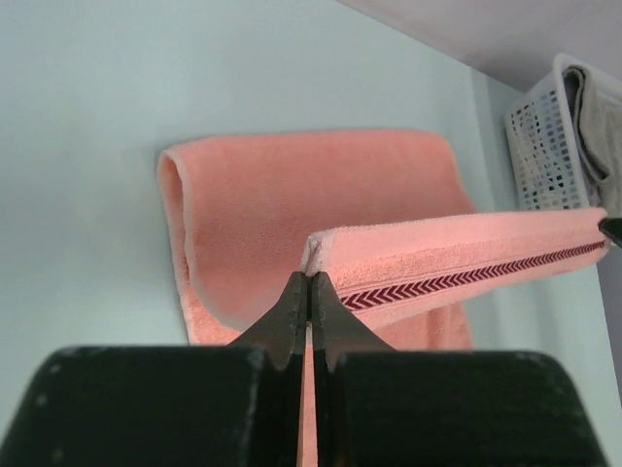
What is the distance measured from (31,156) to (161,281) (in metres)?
0.120

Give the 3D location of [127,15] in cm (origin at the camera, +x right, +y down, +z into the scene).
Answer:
(-15.2, -17.7, 30.6)

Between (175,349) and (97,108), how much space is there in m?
0.305

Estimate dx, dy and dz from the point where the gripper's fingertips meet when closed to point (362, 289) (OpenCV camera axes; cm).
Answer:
(2.2, 0.6, 1.4)

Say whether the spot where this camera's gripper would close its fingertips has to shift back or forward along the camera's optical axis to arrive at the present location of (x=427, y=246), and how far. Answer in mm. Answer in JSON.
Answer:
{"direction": "forward", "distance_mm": 37}

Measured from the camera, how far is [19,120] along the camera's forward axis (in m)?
0.252

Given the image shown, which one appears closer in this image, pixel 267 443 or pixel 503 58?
pixel 267 443

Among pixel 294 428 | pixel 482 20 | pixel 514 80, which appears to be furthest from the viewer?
pixel 514 80

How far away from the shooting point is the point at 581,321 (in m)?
0.619

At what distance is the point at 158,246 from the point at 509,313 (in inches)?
18.02

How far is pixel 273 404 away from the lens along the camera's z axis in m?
0.044

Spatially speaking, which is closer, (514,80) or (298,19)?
(298,19)

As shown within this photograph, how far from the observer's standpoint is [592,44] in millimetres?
560

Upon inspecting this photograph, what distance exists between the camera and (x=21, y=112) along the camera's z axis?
25.4cm

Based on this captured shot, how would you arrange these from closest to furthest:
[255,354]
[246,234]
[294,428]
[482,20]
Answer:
[255,354] < [294,428] < [246,234] < [482,20]

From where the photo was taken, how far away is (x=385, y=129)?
0.437 meters

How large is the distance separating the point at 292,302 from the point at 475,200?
1.553 ft

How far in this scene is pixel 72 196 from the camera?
10.26 inches

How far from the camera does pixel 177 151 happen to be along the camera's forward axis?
29.6cm

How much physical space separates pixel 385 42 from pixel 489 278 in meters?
0.365

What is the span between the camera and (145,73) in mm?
304

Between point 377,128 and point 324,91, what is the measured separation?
77mm

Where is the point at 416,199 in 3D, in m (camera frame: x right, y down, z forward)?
(0.118, -0.039, 0.439)

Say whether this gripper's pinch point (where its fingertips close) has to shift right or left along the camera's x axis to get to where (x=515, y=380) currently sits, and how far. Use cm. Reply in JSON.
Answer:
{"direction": "right", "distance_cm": 1.9}

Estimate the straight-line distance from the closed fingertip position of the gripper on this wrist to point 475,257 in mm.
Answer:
116

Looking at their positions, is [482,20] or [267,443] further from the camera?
[482,20]

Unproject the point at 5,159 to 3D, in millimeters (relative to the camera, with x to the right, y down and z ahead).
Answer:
(-201, -48, 244)
